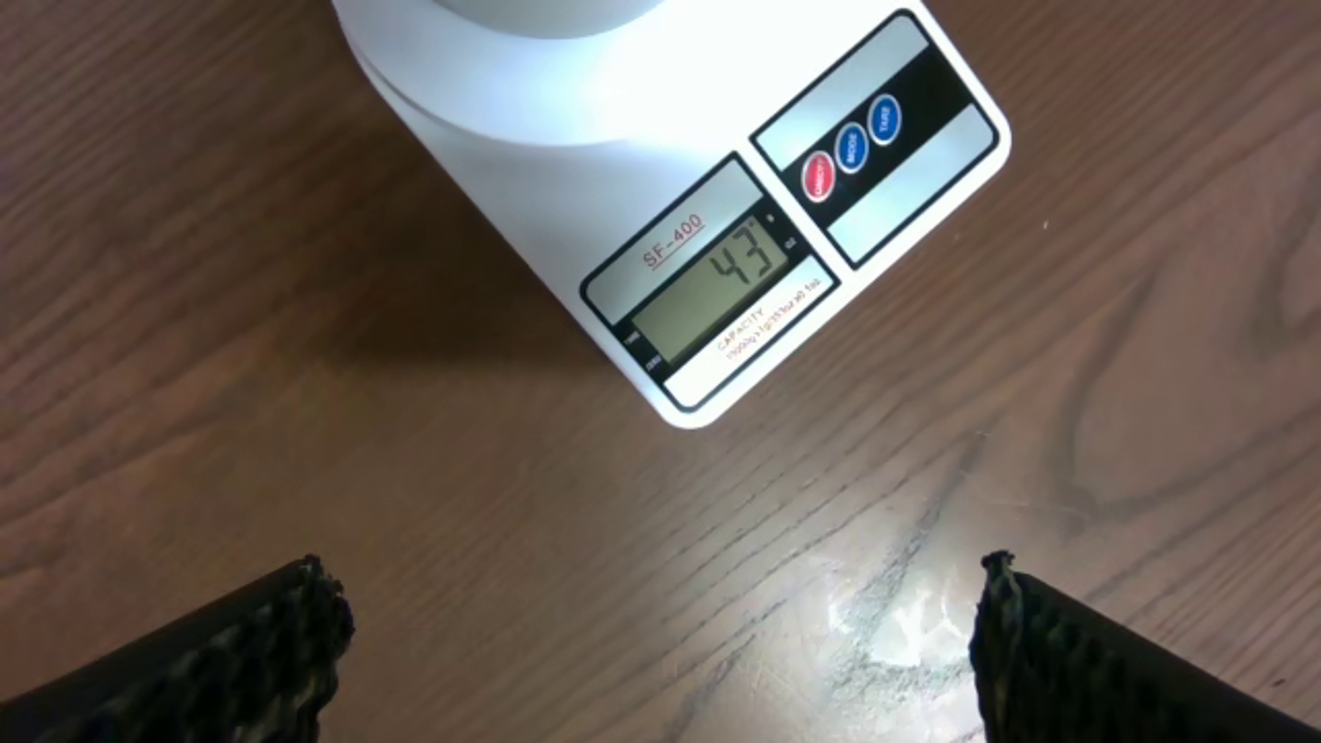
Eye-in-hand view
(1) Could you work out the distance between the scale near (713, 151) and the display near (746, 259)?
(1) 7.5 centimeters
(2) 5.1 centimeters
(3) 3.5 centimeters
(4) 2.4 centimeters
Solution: 3
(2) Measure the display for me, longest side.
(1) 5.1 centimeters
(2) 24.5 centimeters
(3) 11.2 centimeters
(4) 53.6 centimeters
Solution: 1
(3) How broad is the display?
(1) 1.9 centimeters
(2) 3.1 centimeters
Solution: 1
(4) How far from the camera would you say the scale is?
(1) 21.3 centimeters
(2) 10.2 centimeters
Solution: 1
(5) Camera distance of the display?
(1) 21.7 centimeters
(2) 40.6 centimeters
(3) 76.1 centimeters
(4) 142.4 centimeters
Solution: 1
